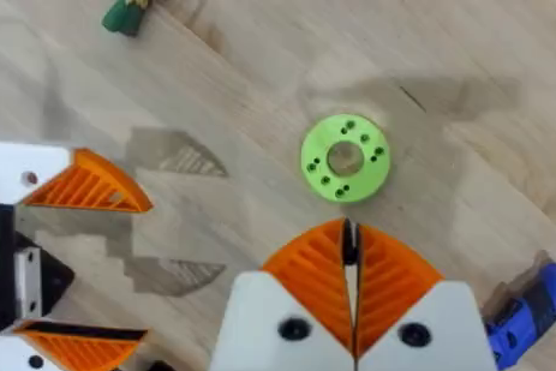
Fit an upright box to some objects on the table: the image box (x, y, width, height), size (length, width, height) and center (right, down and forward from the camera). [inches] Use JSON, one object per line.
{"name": "green ring", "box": [301, 114, 89, 89], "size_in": [3.5, 3.4, 0.9], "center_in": [2.7, -1.1, 17.7]}

